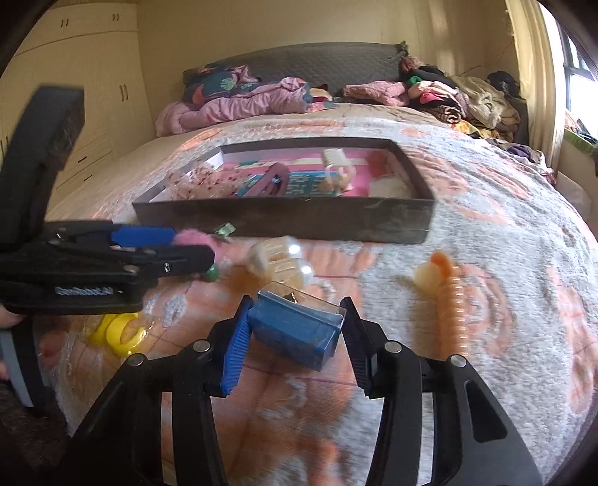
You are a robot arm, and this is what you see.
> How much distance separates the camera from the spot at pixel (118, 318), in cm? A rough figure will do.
Approx. 13 centimeters.
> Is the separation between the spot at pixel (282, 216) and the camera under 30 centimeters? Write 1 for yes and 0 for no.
1
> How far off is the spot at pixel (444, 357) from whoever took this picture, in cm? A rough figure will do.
Approx. 9 centimeters.
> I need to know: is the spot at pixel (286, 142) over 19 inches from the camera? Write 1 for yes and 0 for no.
0
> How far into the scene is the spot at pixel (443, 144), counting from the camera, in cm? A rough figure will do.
Approx. 44 centimeters.
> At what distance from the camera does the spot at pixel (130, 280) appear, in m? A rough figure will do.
Approx. 0.08 meters.
